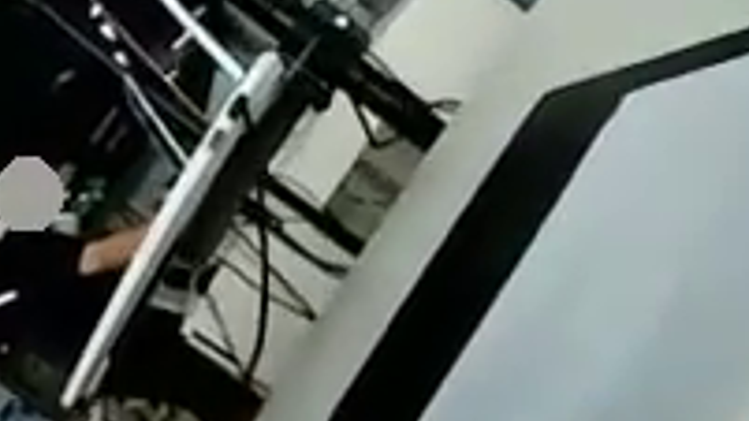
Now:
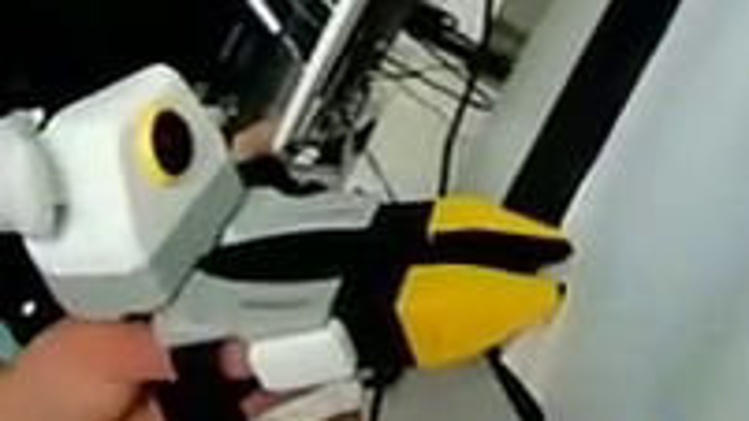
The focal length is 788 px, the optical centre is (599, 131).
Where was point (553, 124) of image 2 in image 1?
out of view
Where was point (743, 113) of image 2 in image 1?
out of view
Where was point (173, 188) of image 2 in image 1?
out of view
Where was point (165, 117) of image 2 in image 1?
out of view
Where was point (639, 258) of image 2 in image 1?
out of view
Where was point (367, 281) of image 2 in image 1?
out of view
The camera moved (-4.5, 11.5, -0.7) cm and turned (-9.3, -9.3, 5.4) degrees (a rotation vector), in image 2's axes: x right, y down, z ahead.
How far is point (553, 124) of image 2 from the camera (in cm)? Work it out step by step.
Match in image 1: out of view, so can't triangulate
Depth ≈ 36.2 cm
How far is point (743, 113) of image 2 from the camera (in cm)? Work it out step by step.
Match in image 1: out of view, so can't triangulate
Depth ≈ 18.8 cm
